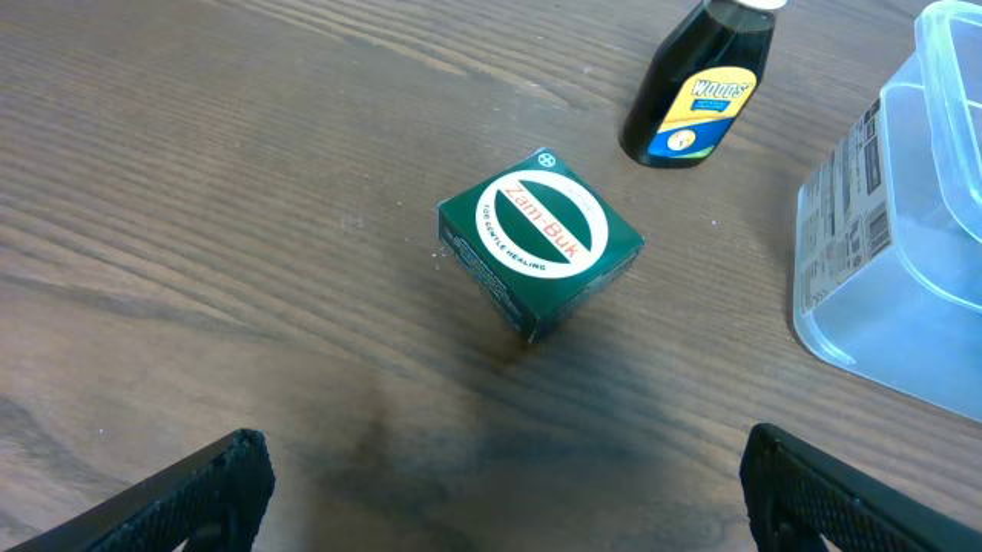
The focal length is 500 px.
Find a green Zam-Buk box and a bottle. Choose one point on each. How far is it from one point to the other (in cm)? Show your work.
Green Zam-Buk box: at (533, 232), depth ≈ 20.6 cm
Bottle: at (703, 77), depth ≈ 22.2 cm
Difference across the image ≈ 10.5 cm
Depth difference = 22.2 − 20.6 = 1.6 cm
Total distance = √(difference across the image² + depth difference²) = √(10.5² + 1.6²) = 10.6 cm
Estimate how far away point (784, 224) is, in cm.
26.1
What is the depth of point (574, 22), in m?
0.33
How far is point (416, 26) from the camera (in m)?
0.31
